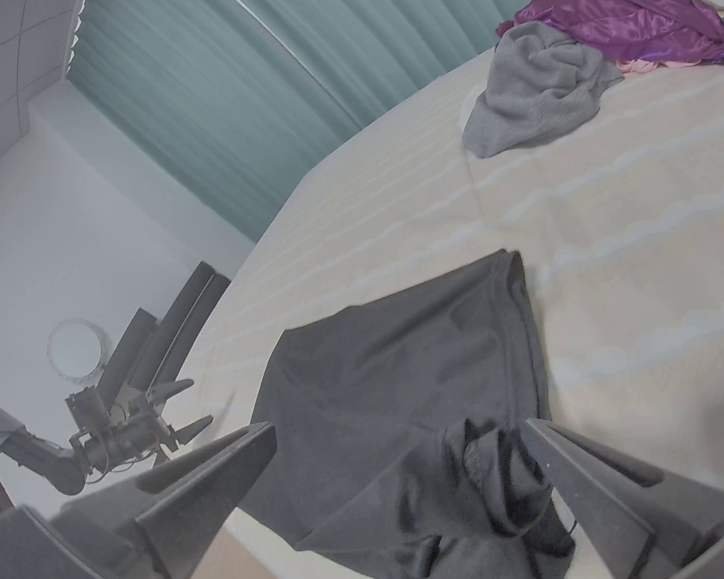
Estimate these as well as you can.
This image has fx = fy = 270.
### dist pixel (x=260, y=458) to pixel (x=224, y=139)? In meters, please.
2.275 m

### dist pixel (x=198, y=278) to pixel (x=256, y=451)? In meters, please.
2.554 m

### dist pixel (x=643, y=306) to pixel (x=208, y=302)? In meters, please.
2.585 m

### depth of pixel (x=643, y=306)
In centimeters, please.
10.3 cm

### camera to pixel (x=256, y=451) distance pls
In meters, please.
0.079 m

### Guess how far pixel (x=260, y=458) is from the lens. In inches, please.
3.2 in

